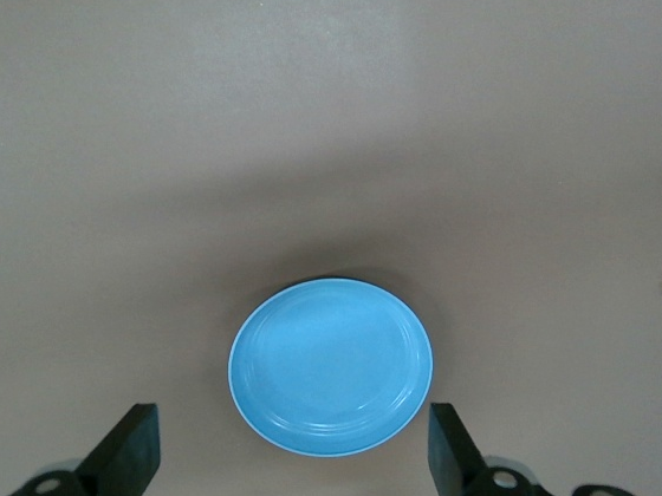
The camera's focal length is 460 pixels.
Out of the surface at x=402, y=458 and the surface at x=218, y=196, which one is the farther away? Reply in plain English. -> Between the surface at x=402, y=458 and the surface at x=218, y=196, the object deeper in the scene is the surface at x=402, y=458.
How far from the camera would you say the blue plate is, in m? Reply in plain English. (Use NOT_FOUND if it's out of view.) -> Measured from the camera, the blue plate is 0.466 meters away.
The surface at x=259, y=62 and the surface at x=281, y=341: distance, in m? Reply in plain English. -> The straight-line distance between the surface at x=259, y=62 and the surface at x=281, y=341 is 0.259 meters.
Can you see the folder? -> no
